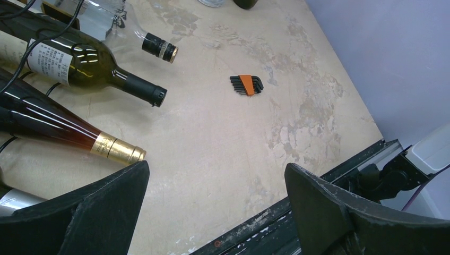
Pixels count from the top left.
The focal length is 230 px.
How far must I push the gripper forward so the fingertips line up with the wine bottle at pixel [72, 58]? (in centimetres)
16.9

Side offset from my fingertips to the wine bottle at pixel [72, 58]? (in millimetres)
left 184

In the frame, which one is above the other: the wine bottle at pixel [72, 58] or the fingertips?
the wine bottle at pixel [72, 58]

